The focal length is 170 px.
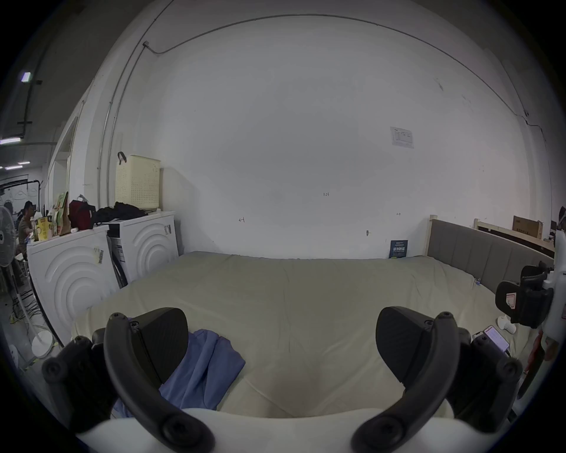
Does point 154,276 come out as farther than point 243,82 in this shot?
No

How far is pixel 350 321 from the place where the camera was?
53.0 cm

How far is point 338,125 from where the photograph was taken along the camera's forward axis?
1.097m

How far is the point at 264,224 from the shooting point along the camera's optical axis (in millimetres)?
1305

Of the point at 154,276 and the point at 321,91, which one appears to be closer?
the point at 154,276

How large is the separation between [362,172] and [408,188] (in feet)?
1.440

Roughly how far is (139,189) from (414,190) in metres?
2.312

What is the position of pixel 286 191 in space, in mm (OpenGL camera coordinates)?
(22, 270, -1242)

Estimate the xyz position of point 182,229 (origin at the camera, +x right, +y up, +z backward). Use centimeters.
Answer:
(-96.1, -2.7, -142.5)

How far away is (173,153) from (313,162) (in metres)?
1.335

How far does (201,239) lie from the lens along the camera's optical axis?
4.624 feet

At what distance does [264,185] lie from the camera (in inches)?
49.47

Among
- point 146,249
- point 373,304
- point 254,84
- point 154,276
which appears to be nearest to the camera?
point 373,304

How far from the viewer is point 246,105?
1160mm

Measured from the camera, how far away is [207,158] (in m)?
1.280

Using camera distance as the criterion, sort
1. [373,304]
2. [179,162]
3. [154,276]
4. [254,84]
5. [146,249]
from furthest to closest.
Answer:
1. [179,162]
2. [254,84]
3. [146,249]
4. [154,276]
5. [373,304]

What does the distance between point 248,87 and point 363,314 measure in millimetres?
1789

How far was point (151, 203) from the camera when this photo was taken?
1.219 meters

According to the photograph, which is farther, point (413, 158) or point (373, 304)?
point (413, 158)

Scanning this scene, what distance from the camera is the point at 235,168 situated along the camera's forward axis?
1.264 m

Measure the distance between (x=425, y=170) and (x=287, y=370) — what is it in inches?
65.04

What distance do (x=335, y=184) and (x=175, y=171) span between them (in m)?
1.451

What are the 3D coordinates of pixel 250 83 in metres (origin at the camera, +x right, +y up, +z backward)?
(-0.289, 1.283, -1.113)
